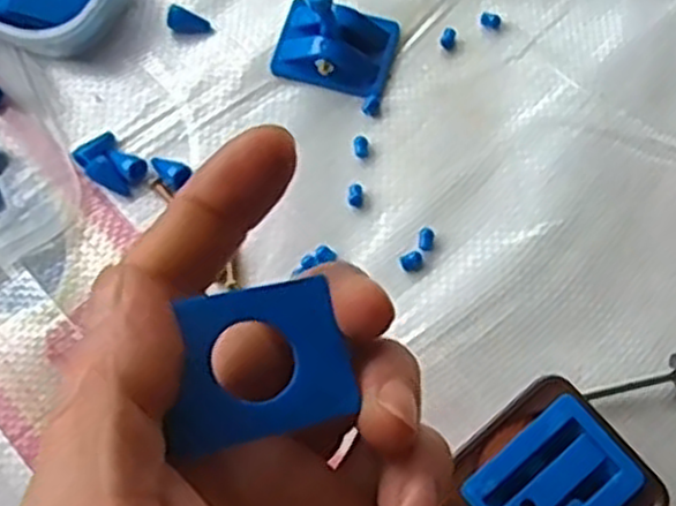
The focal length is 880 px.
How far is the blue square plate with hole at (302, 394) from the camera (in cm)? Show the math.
Edges: (164, 430), (358, 378)
True size ≈ 4.2 cm
Apparent size = sqrt((358 - 164)^2 + (430 - 378)^2) = 201 px
Distance from the camera = focal length * true size / apparent size = 880 * 4.2 / 201 = 18.4 cm
